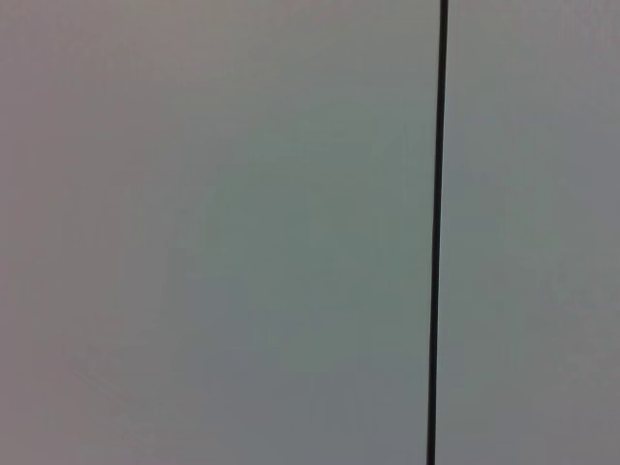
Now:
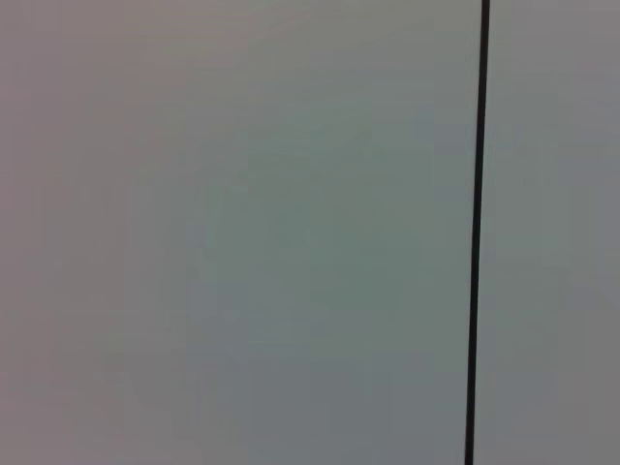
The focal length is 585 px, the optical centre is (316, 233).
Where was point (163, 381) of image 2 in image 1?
[133, 381]
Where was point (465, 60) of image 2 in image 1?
[425, 68]
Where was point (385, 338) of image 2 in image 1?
[350, 336]
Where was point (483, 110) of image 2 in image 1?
[443, 116]
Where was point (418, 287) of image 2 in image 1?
[381, 286]
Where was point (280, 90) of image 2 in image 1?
[248, 96]
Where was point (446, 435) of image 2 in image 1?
[409, 430]
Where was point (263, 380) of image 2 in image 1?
[232, 378]
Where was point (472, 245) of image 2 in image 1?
[433, 245]
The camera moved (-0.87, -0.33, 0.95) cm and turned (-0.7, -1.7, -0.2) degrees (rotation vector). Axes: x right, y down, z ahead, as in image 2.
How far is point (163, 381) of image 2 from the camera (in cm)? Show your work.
Same point in image 1: (133, 381)
Lens distortion: small
Corrected for the turn = (133, 381) rotated by (0.7, 1.7, 0.2) degrees = (152, 372)
Parallax in x = 152 - 163 = -11 px
Pixels from centre = 152 - 316 = -164 px
Depth = (focal length × move right - pixels from centre × move ahead) / parallax = (585 × (-0.87) - (-164) × 0.95) / (-11) = (-508.95 - (-155.8)) / (-11) = -353.15 / (-11) = 32.1 cm
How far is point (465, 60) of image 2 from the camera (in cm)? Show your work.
Same point in image 1: (425, 68)
Lens distortion: small
Corrected for the turn = (425, 68) rotated by (0.7, 1.7, 0.2) degrees = (444, 60)
Parallax in x = 444 - 465 = -21 px
Pixels from centre = 444 - 316 = 128 px
Depth = (focal length × move right - pixels from centre × move ahead) / parallax = (585 × (-0.87) - 128 × 0.95) / (-21) = (-508.95 - 121.6) / (-21) = -630.55 / (-21) = 30.0 cm
